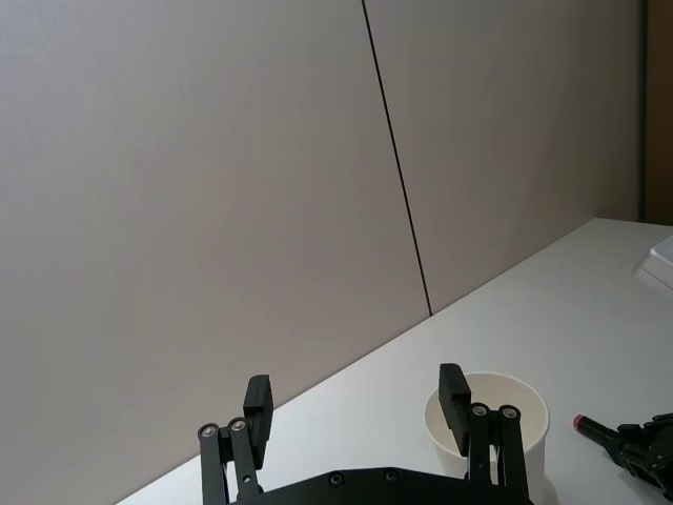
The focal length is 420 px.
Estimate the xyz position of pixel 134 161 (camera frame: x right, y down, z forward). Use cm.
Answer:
(-20.2, -8.4, 40.8)

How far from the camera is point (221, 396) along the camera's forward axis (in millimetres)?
499

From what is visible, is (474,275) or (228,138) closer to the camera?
(228,138)

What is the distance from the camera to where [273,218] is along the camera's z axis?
491 mm

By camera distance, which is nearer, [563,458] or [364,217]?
[563,458]

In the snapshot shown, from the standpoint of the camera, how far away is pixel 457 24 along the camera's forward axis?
55.8 cm

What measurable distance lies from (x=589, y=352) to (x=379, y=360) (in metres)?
0.253

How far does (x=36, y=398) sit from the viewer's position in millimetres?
403

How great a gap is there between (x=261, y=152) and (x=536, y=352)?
40.6 centimetres

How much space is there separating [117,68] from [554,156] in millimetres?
655

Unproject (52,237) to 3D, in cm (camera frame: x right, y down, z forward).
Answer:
(-26.9, -0.9, 38.5)

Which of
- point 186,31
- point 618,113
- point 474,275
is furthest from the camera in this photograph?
point 618,113

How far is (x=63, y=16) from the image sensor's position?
14.12 inches

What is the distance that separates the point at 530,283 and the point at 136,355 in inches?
22.00

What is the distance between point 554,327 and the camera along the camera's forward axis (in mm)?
536

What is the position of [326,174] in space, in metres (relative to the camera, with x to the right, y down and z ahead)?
(-0.014, -0.089, 0.512)

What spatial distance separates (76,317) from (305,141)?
30.6 cm

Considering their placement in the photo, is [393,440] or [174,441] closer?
[393,440]

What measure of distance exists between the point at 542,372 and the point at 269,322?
0.324 metres

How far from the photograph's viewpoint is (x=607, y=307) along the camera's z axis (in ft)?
1.798

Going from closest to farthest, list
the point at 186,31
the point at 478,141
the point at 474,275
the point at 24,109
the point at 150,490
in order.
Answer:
the point at 24,109 → the point at 186,31 → the point at 150,490 → the point at 478,141 → the point at 474,275

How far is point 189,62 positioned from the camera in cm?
41.6

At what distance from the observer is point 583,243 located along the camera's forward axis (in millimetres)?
715
